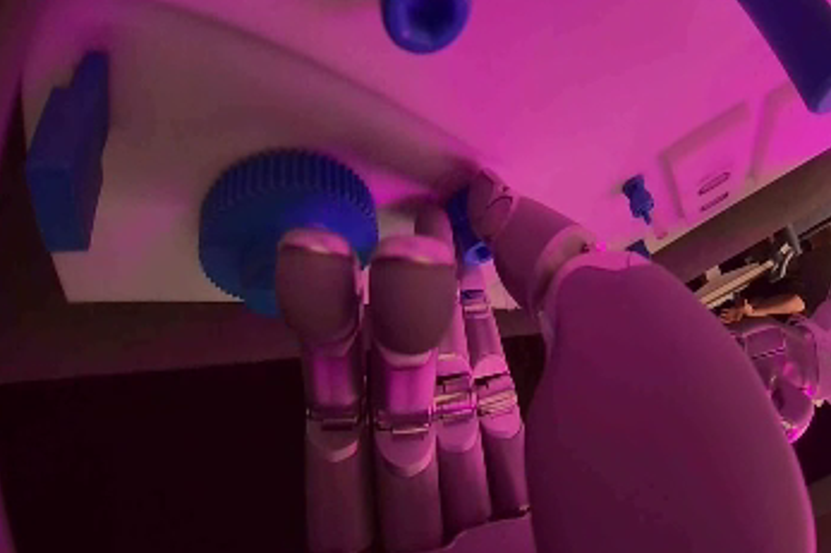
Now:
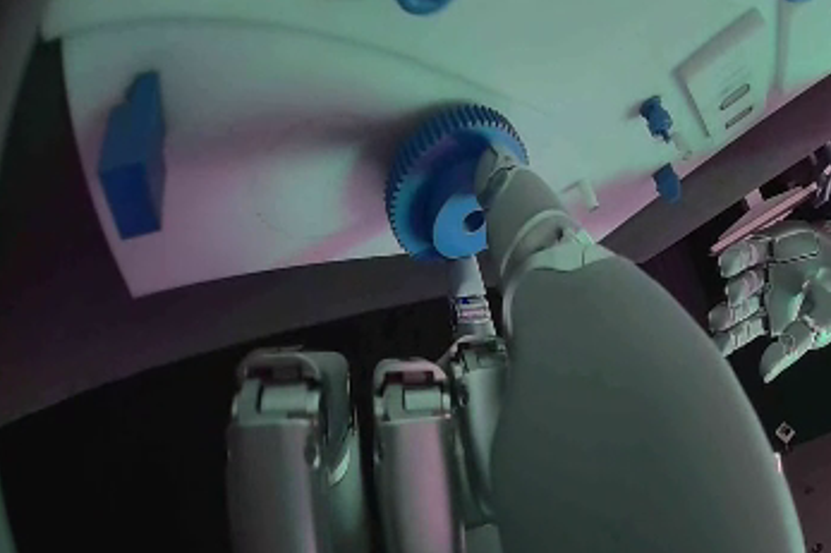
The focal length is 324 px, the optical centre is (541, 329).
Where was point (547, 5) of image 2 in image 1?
[546, 68]
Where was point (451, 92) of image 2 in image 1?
[429, 144]
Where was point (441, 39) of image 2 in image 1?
[426, 84]
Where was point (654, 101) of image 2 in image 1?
[638, 181]
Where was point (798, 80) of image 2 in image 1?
[772, 169]
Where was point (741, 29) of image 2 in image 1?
[731, 120]
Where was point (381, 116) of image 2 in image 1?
[348, 158]
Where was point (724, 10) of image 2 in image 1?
[719, 99]
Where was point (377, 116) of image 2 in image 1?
[343, 157]
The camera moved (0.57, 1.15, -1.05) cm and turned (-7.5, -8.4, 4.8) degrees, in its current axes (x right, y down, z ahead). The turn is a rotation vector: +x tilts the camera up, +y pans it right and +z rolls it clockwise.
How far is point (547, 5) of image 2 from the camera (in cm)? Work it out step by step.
Same point in image 1: (546, 68)
Lens distortion: too large to triangulate
Depth by eye ≈ 8.5 cm
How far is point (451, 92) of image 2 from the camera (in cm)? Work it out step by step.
Same point in image 1: (429, 144)
Lens distortion: too large to triangulate
Depth by eye ≈ 10.3 cm
